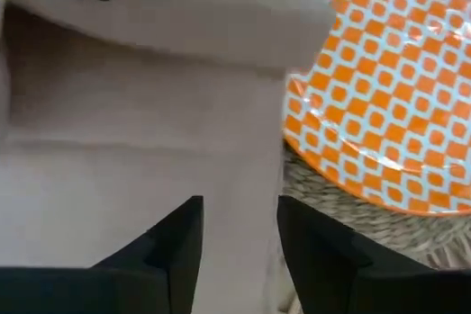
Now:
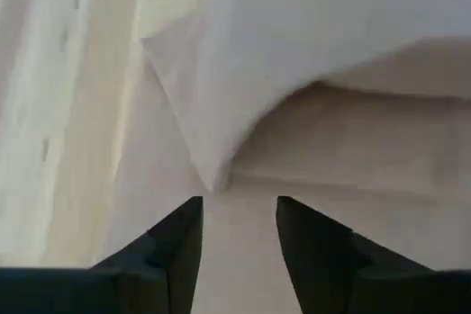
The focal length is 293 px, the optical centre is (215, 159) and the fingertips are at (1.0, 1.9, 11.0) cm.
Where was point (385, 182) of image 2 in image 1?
[155, 140]
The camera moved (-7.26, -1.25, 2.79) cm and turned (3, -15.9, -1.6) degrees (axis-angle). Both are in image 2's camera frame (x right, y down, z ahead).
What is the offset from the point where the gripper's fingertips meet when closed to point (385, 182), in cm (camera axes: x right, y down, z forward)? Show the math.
Same point in image 1: (155, 140)
Lens distortion: small
Corrected for the turn = (155, 140) rotated by (-3, 15.9, 1.6) degrees = (238, 155)
Parallax in x = 238 - 385 = -147 px
Pixels from centre = 238 - 215 = 23 px
Depth = (focal length · move right - pixels from centre · move ahead) / parallax = (293 · (-7.26) - 23 · 2.79) / (-147) = (-2127.18 - 64.17) / (-147) = -2191.35 / (-147) = 14.9 cm
Right of the camera ≈ 8.8 cm
Down from the camera ≈ 1.2 cm
From the fingertips = (right, down, depth) - fingertips = (8.8, 1.2, 14.9) - (1.0, 1.9, 11.0) = (7.8, -0.7, 3.9) cm
Between the fingers? no
